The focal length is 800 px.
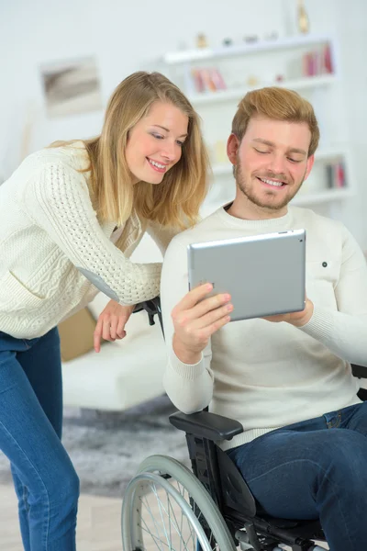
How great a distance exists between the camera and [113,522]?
2742mm

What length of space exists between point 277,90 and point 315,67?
4.25m

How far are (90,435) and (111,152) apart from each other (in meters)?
2.08

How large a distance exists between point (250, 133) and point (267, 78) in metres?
4.26

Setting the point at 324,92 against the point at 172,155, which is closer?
the point at 172,155

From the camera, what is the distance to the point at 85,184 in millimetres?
1773

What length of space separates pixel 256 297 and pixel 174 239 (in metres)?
0.46

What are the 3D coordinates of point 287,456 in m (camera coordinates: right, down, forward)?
(0.19, 0.34, 1.50)

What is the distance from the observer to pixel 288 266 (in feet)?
4.57

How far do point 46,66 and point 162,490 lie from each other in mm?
3674

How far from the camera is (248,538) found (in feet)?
5.21

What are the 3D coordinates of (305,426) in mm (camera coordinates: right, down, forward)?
(254, 315, 1677)

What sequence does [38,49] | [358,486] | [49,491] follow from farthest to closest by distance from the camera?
[38,49]
[49,491]
[358,486]

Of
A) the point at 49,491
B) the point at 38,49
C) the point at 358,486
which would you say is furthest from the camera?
the point at 38,49

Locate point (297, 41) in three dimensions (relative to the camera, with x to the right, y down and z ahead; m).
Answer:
(0.82, -1.67, 5.75)

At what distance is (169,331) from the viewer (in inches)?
65.4

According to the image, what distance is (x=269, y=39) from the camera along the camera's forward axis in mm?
5742

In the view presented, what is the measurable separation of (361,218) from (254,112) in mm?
4496

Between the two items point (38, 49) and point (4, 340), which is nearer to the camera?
point (4, 340)

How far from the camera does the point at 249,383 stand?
1.73m

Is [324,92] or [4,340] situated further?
[324,92]

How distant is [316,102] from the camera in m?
5.93

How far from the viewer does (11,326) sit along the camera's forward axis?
184 cm
